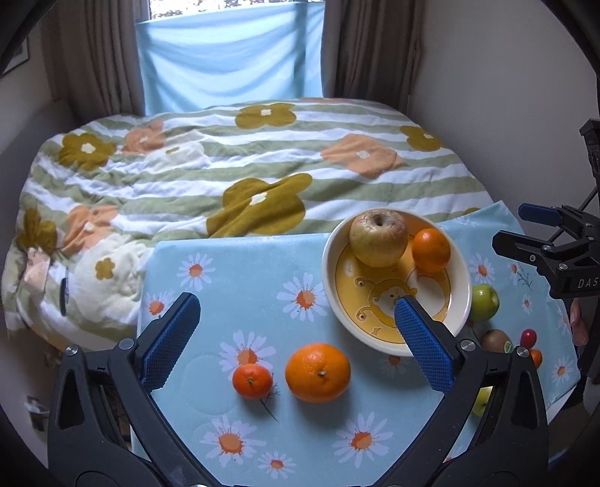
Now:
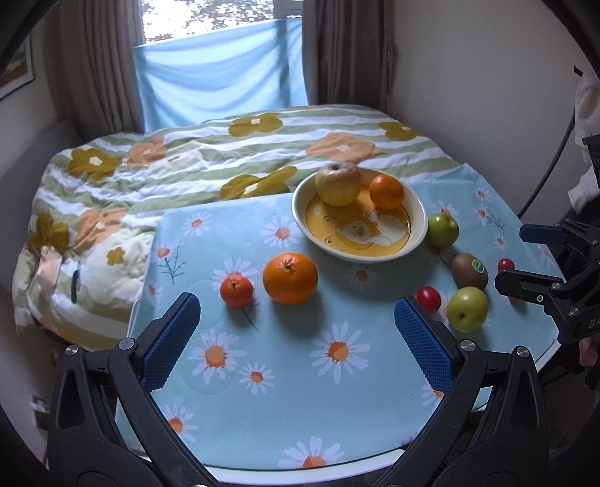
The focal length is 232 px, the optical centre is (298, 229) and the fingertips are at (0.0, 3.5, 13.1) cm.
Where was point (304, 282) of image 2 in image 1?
[336, 387]
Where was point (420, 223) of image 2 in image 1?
[462, 295]
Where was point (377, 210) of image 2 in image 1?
[417, 271]
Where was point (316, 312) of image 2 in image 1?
[343, 405]
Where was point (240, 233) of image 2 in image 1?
[253, 294]
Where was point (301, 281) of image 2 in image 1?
[334, 387]
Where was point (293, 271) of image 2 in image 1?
[326, 379]
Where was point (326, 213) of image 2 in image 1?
[359, 274]
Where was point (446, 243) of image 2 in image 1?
[483, 319]
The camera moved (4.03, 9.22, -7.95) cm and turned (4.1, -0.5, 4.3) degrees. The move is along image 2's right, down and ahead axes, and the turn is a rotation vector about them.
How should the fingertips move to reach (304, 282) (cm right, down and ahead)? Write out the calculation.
Match in image 1: (336, 387)
Lens distortion: too large to triangulate
Depth by eye ≈ 23.3 cm
Right of the camera ≈ 0.6 cm
Down from the camera ≈ 5.5 cm
From the fingertips = (right, down, depth) − fingertips = (0.6, 5.5, 23.3) − (0.0, 3.5, 13.1) = (0.6, 2.0, 10.2) cm
Between the fingers? no
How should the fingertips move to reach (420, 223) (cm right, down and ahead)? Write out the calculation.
Match in image 1: (462, 295)
Lens distortion: too large to triangulate
Depth by eye ≈ 29.8 cm
Right of the camera ≈ 17.4 cm
Down from the camera ≈ -0.8 cm
From the fingertips = (right, down, depth) − fingertips = (17.4, -0.8, 29.8) − (0.0, 3.5, 13.1) = (17.4, -4.3, 16.7) cm
Between the fingers? no
